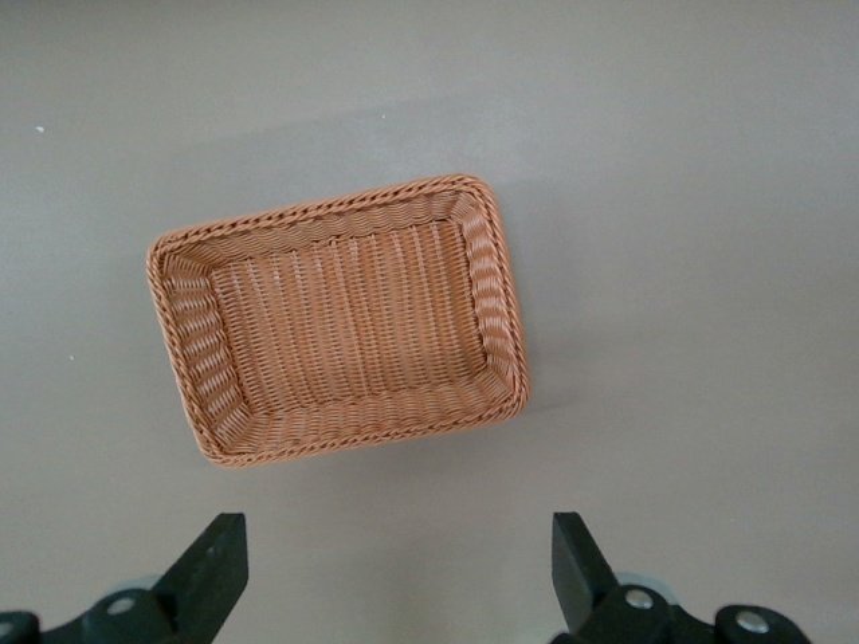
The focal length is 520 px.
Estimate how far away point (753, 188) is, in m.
0.541
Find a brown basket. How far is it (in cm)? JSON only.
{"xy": [350, 321], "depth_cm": 56.6}
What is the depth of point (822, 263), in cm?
55.2
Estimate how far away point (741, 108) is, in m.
0.528
